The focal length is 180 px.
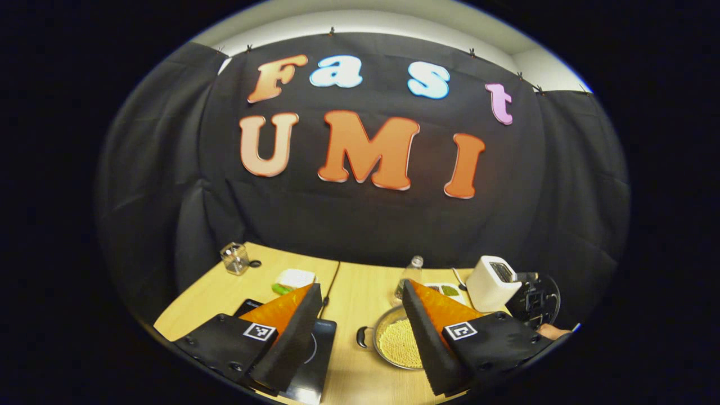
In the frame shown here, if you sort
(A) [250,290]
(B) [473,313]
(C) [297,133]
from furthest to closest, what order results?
(C) [297,133], (A) [250,290], (B) [473,313]

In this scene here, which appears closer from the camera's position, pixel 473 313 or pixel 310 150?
pixel 473 313

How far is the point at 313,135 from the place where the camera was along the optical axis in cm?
64.2

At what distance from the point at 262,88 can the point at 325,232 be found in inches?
33.02

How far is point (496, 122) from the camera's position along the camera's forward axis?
1.825 feet

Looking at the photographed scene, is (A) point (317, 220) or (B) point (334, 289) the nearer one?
(B) point (334, 289)

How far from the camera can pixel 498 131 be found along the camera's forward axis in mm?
569

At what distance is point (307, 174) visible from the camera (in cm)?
70.0

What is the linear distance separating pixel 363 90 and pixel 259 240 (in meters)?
0.976

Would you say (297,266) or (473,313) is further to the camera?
(297,266)

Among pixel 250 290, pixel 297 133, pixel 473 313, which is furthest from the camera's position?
pixel 297 133

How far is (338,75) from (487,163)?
30.08 inches

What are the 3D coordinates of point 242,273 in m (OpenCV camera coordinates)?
(-0.468, 0.310, 0.553)

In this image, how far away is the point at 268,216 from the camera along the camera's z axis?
79.2cm

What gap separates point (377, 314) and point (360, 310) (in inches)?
2.21

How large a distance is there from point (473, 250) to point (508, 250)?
29.2 cm

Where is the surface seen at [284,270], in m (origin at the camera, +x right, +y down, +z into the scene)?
(-0.308, 0.302, 0.642)

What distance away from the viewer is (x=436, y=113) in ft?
1.905

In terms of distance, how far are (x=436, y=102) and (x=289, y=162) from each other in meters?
0.670

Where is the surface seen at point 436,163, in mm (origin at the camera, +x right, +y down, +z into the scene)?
(304, -185, 650)

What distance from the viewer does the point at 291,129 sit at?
636 millimetres

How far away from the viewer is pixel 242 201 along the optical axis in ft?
2.552

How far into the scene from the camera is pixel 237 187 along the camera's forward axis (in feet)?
2.474
